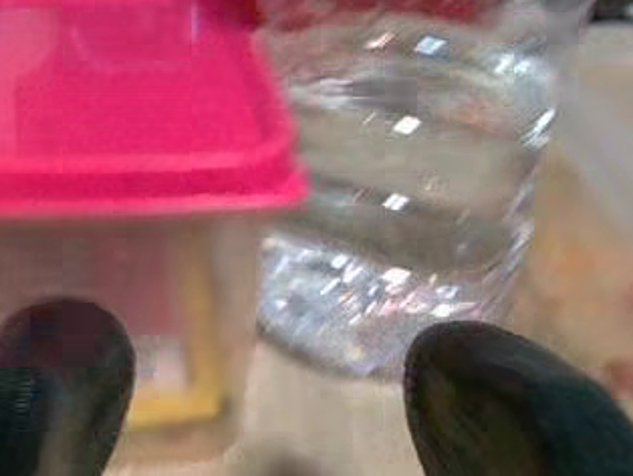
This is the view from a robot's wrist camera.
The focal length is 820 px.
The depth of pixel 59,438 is 0.07 m.
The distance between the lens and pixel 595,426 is 0.07 m.
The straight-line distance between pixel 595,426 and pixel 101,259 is 0.08 m.
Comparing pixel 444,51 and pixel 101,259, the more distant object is pixel 444,51.
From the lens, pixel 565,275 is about 0.21 m away.
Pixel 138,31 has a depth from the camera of 0.16 m.
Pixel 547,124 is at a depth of 0.17 m.
